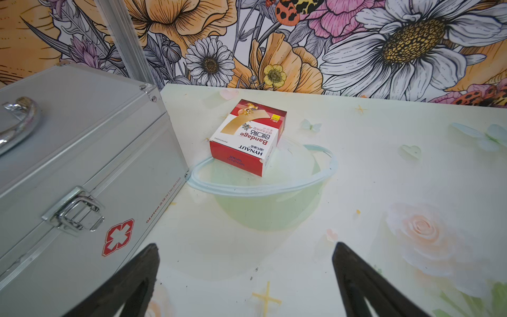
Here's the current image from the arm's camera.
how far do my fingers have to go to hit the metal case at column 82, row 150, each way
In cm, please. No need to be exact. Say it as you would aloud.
Left fourteen centimetres, up two centimetres, forward seven centimetres
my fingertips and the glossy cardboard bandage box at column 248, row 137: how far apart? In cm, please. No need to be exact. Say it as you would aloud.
Twenty-three centimetres
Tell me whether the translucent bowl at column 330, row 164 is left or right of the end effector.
Right
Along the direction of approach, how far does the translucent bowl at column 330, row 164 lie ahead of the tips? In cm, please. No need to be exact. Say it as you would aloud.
Twenty-two centimetres
